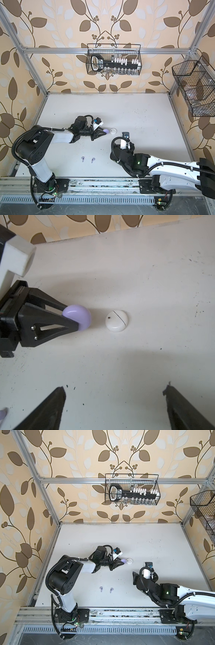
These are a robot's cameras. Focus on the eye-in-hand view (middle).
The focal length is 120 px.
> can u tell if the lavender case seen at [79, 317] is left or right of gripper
left
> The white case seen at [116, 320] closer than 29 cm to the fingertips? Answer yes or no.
Yes
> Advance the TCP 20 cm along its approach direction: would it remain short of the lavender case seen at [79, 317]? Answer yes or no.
No
